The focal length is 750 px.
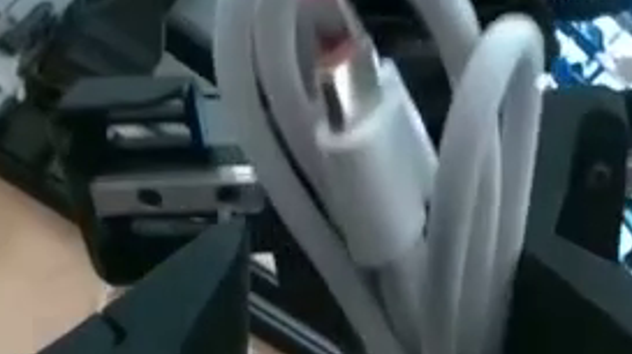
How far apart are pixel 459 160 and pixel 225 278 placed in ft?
0.10

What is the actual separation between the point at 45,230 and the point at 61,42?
0.490ft

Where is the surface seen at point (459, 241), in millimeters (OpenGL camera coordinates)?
(17, -7, -89)

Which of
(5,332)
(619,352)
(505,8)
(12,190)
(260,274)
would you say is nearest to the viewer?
(619,352)

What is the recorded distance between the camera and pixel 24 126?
60.7 cm

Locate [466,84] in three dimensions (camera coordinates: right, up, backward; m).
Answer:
(0.017, 0.010, -0.084)

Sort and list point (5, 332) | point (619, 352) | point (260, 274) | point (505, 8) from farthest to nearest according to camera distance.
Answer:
point (260, 274)
point (5, 332)
point (505, 8)
point (619, 352)

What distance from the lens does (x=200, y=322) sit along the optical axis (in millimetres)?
75

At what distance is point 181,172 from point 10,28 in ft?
1.91

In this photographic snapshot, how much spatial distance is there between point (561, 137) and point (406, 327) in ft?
0.24

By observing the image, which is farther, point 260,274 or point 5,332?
point 260,274

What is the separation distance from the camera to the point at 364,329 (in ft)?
0.32

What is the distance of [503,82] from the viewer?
0.274 feet

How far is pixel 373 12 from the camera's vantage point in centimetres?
17.1

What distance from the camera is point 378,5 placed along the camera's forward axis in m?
0.17

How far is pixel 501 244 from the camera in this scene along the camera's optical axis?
0.09m

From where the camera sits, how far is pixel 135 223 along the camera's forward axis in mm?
187

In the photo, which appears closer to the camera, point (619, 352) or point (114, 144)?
point (619, 352)

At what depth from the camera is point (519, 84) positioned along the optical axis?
87 millimetres

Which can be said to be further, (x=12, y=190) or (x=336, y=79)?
(x=12, y=190)

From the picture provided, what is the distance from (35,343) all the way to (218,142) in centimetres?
38.9

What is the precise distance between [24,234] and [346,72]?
539 mm

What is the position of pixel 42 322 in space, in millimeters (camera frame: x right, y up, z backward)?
(-190, -100, -525)
